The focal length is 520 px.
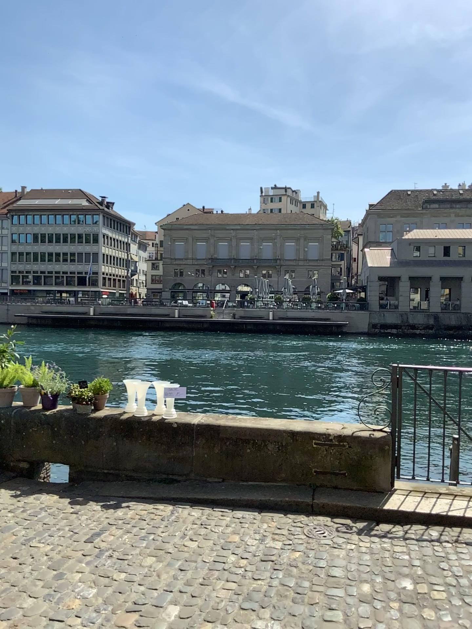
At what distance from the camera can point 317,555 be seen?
326 centimetres

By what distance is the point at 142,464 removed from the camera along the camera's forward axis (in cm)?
474

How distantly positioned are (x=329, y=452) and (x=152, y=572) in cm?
191

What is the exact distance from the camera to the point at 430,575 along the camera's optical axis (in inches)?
119

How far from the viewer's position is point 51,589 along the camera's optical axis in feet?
9.18

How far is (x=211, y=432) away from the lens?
465 centimetres

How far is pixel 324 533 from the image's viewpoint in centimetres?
359

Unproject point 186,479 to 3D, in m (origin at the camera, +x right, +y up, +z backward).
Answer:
(-0.45, -1.48, -4.65)

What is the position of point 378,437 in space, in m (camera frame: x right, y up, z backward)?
(1.18, -1.04, -4.38)

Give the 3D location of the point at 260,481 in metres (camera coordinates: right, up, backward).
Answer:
(0.20, -1.45, -4.51)

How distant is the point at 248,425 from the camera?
181 inches

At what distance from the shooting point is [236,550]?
332cm

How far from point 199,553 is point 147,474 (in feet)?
5.04

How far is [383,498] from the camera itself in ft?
13.9
